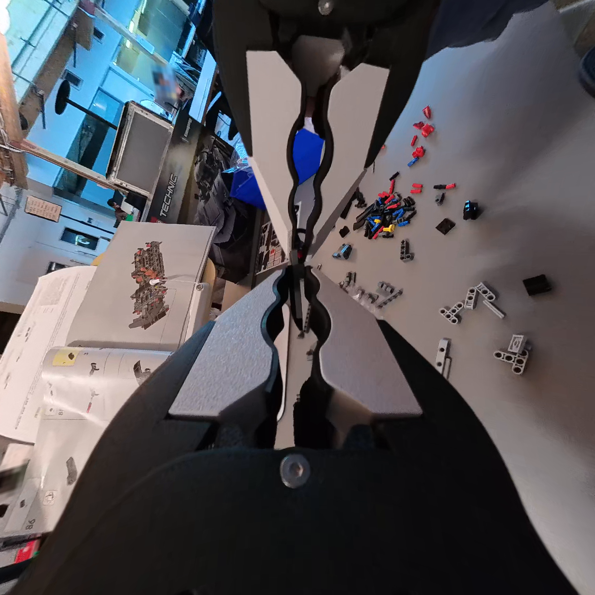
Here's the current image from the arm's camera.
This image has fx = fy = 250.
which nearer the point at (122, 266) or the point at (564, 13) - The point at (564, 13)
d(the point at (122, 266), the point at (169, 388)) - 47.5 cm
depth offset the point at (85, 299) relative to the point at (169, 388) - 35.4 cm
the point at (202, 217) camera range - 61.8 cm
